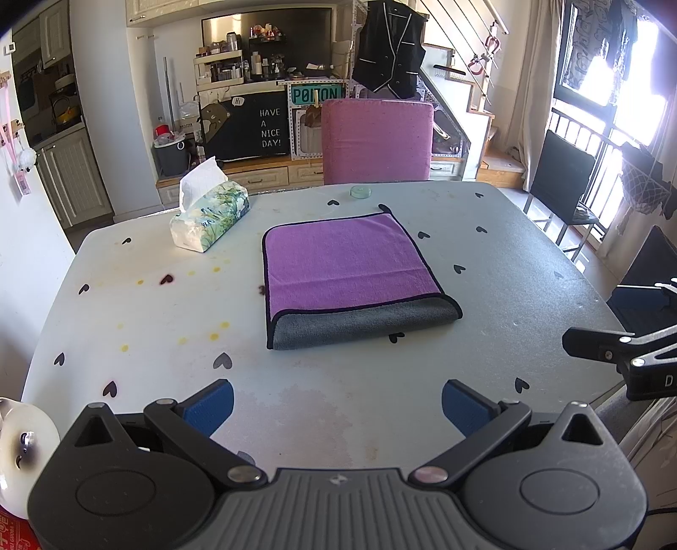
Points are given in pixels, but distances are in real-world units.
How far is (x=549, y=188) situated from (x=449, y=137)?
970 mm

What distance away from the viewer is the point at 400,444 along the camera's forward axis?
0.355m

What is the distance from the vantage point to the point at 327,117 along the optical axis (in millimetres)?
1686

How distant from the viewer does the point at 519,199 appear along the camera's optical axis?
2414 mm

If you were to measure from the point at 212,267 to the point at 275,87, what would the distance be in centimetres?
177.9

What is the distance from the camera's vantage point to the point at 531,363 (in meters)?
0.430

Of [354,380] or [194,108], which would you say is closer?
[354,380]

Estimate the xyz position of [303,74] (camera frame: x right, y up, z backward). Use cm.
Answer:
(-24.6, 170.6, -183.3)

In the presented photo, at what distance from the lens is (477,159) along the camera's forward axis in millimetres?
2296

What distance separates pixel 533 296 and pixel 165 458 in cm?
63.3

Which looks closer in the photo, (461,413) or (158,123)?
(461,413)

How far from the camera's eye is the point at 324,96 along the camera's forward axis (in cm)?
174.5

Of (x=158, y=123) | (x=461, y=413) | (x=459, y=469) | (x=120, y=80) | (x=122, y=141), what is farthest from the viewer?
(x=158, y=123)

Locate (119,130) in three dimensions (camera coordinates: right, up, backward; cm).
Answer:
(-148.9, 121.6, -151.4)

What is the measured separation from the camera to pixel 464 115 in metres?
1.974

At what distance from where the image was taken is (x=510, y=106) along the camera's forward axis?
2303 mm

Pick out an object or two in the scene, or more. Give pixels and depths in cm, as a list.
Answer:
- tissue box (209, 215): 56.5 cm
- small round pale green disc (360, 191): 73.8 cm
- table (127, 321): 46.4 cm
- pink chair (377, 139): 182.1 cm
- black vest (389, 47): 146.8 cm
- towel (347, 266): 55.9 cm

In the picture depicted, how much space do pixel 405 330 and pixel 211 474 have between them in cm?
42.8
